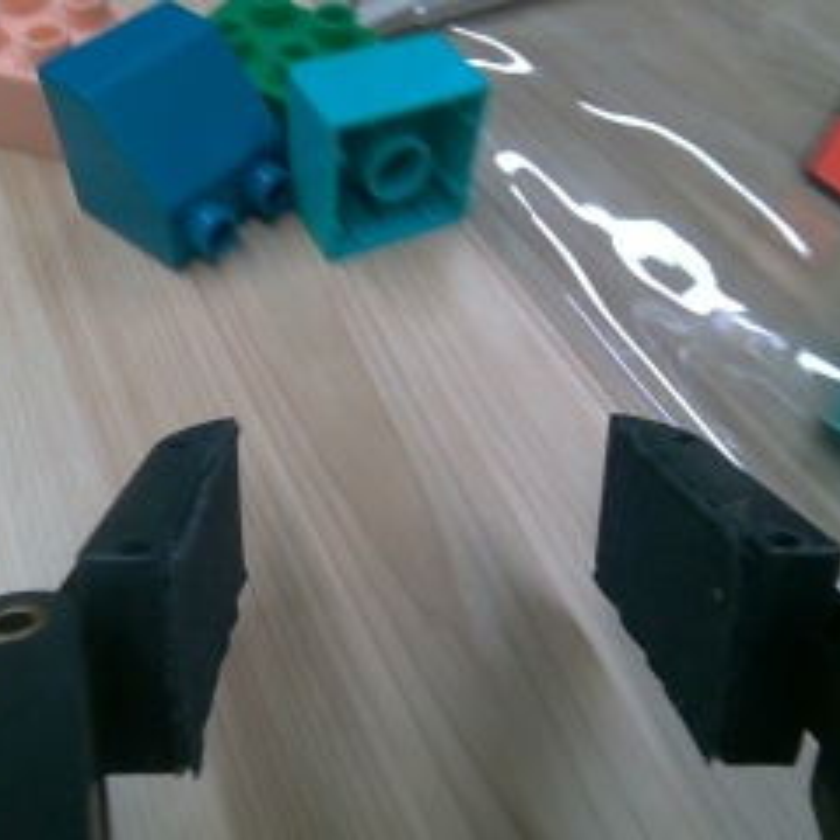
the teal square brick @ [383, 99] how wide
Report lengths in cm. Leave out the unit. 3.5
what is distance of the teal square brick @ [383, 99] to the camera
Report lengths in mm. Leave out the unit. 130
